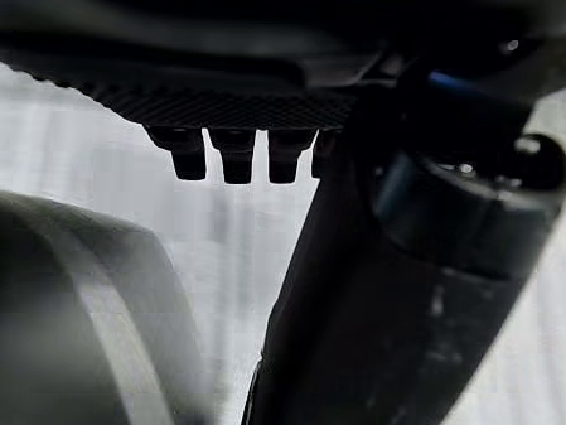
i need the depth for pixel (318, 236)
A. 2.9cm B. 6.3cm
B.
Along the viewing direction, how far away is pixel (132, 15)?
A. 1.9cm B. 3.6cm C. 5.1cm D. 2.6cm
C.
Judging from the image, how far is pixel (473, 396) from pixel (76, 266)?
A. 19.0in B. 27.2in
B.
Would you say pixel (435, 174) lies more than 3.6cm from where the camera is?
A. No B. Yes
B.
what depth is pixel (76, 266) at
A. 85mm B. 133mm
B.
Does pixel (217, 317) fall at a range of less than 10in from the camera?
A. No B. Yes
A.
